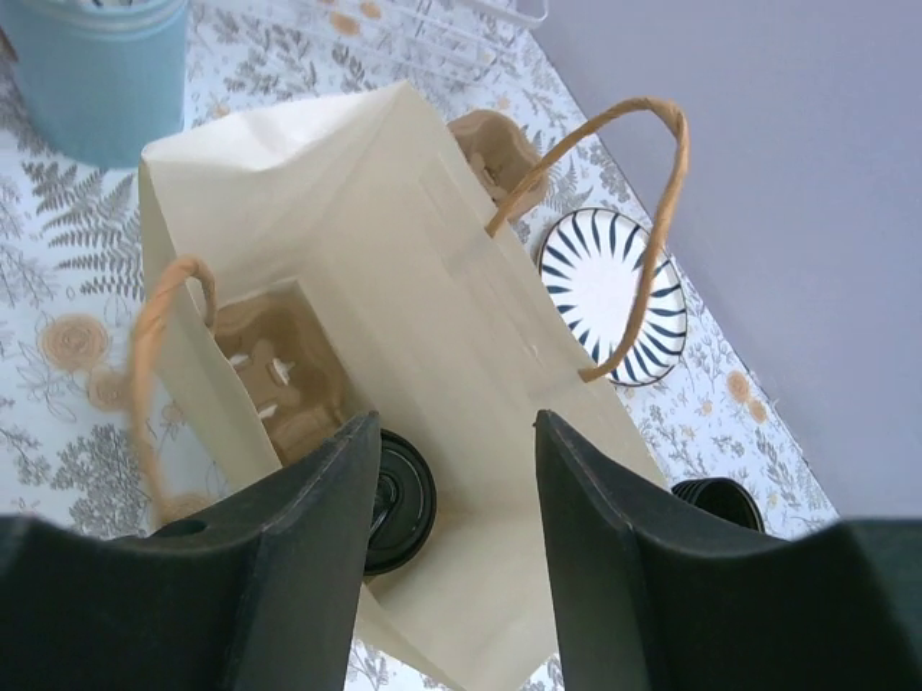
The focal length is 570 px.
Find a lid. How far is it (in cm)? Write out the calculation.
Position in the image: (405, 495)
Opposite edges: (396, 567), (412, 447)
Apparent span = √((412 - 396)² + (567 - 447)²) = 121 px
True span ≈ 7.3 cm
Distance from the camera = focal length × true span / apparent span = 570 × 7.3 / 121 = 34.4 cm
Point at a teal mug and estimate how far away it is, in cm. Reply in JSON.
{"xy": [97, 71], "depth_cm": 33.6}
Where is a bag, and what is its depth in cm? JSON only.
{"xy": [340, 200], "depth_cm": 30.0}
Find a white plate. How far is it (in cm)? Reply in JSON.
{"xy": [591, 258], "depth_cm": 61.9}
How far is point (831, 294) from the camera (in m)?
0.61
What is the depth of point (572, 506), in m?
0.10
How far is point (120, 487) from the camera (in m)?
0.38
